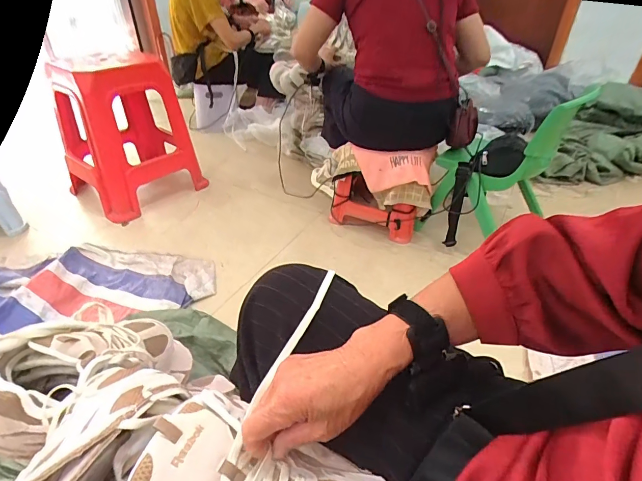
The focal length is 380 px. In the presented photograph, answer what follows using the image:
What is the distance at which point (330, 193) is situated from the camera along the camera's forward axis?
150.5 cm

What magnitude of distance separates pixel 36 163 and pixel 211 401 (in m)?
1.627

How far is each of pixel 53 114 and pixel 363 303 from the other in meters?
1.604

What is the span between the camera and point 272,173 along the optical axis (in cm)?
164.2

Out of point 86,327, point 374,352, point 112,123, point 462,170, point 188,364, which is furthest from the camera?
point 112,123

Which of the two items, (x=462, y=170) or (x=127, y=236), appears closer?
(x=462, y=170)

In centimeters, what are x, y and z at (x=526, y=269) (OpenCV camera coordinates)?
(17.7, 2.5, 32.3)

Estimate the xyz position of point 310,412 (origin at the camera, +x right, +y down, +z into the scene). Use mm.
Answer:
(-8, 139, 303)

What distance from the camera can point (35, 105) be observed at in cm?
144.8

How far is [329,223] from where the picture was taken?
1.389m

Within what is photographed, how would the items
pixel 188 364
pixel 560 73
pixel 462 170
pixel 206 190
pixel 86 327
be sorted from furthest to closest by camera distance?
pixel 560 73, pixel 206 190, pixel 462 170, pixel 188 364, pixel 86 327

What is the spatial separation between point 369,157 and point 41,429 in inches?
39.36

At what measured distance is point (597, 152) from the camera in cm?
157.4

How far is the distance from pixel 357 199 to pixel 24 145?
4.396 feet

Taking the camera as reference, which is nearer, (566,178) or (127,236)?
(127,236)

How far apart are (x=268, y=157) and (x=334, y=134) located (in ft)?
1.279

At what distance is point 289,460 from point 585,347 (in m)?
0.285

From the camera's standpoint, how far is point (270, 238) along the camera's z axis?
4.419 ft

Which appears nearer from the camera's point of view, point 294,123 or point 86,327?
point 86,327

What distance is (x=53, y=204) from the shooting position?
156.8 cm

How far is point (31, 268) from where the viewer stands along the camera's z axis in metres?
1.134

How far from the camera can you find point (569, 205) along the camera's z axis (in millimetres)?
1520

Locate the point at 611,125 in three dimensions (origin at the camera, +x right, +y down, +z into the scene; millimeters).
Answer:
(1228, -488, 1589)
